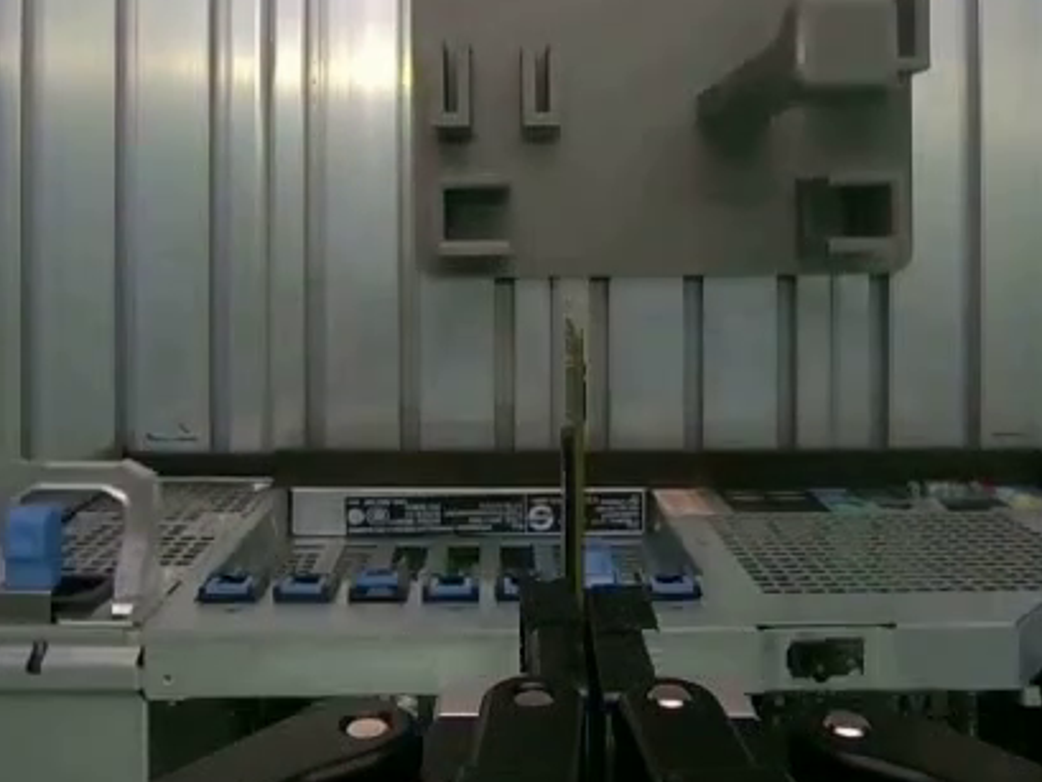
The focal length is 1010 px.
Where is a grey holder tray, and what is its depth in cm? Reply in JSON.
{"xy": [668, 16], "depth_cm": 41.9}
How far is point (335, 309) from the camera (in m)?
0.425
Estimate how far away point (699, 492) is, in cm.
40.2
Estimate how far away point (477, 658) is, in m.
0.253
